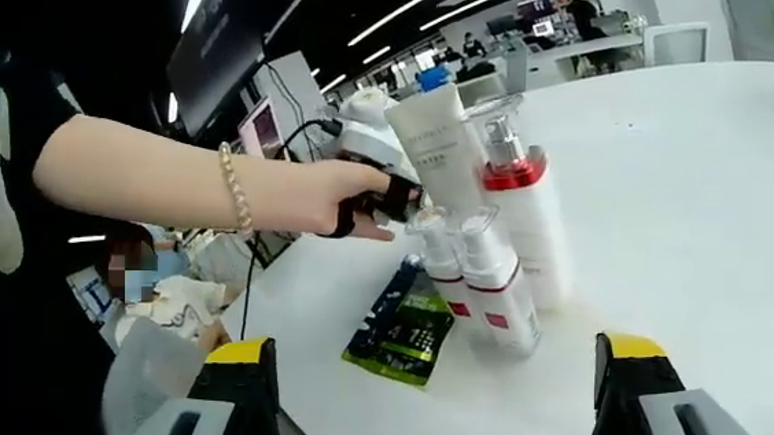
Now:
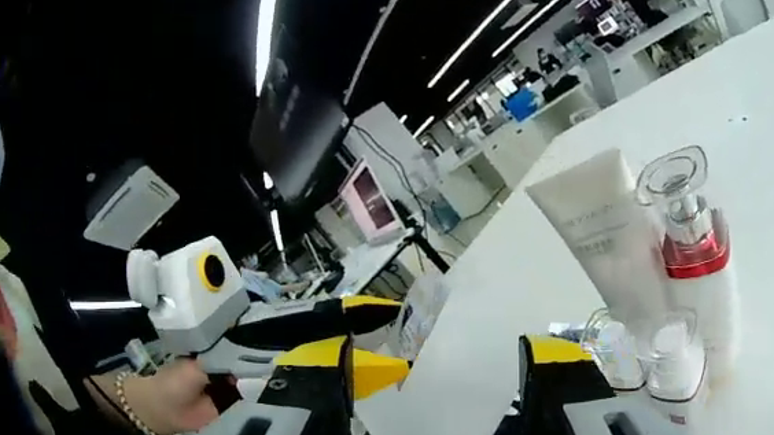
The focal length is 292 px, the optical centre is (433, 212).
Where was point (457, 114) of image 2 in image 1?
[369, 78]
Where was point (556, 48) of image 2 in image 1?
[485, 37]
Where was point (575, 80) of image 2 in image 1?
[492, 68]
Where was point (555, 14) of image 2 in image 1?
[495, 5]
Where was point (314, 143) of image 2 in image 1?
[228, 75]
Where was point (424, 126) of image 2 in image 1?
[334, 83]
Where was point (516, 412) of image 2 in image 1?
[369, 326]
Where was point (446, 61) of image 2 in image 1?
[373, 24]
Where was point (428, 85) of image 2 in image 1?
[349, 43]
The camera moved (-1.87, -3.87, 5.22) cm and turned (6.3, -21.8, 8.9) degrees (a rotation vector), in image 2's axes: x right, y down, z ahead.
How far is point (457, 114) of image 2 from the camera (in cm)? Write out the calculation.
Match in image 1: (369, 78)
Lens distortion: too large to triangulate
Estimated depth ≈ 514.9 cm
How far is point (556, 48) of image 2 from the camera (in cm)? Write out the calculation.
Match in image 1: (485, 37)
Lens distortion: too large to triangulate
Estimated depth ≈ 441.5 cm
